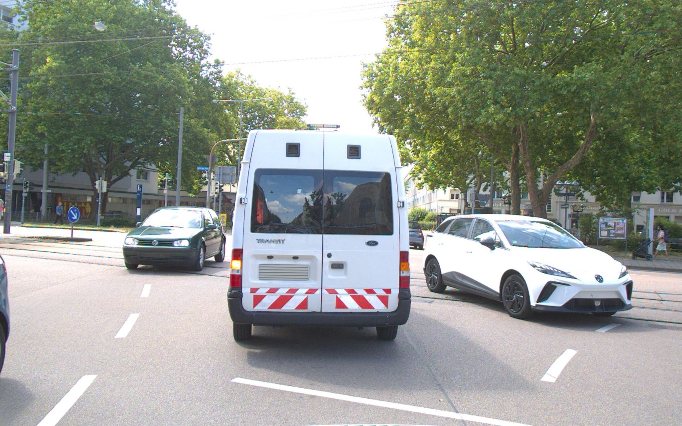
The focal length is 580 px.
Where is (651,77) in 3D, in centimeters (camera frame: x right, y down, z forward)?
(1644, -685, 3046)

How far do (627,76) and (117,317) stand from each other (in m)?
27.1

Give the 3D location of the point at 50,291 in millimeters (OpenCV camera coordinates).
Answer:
(-5027, 1302, 10132)

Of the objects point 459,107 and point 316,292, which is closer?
point 316,292

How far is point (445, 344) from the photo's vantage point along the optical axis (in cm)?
680

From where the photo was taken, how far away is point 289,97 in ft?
245

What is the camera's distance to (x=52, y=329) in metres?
7.24

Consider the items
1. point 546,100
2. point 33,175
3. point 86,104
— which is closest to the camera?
point 546,100

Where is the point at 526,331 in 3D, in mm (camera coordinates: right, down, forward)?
(2442, 1491, 7612)

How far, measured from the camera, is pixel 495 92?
27.7 meters

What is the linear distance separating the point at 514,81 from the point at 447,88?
363 centimetres

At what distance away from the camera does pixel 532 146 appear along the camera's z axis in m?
40.4

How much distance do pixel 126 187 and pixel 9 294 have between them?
73.4 metres

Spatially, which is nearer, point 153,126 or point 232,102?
point 153,126

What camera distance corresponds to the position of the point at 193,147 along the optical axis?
5005 centimetres

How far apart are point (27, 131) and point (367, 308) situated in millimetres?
46155

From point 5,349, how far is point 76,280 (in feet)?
23.1

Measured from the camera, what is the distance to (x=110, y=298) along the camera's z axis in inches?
375

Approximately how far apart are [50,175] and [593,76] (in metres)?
48.7

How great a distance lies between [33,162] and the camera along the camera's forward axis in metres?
52.0

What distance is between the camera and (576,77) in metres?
27.0

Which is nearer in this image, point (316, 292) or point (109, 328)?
point (316, 292)

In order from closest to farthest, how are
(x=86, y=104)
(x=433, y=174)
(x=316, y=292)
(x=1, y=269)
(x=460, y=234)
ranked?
1. (x=1, y=269)
2. (x=316, y=292)
3. (x=460, y=234)
4. (x=86, y=104)
5. (x=433, y=174)
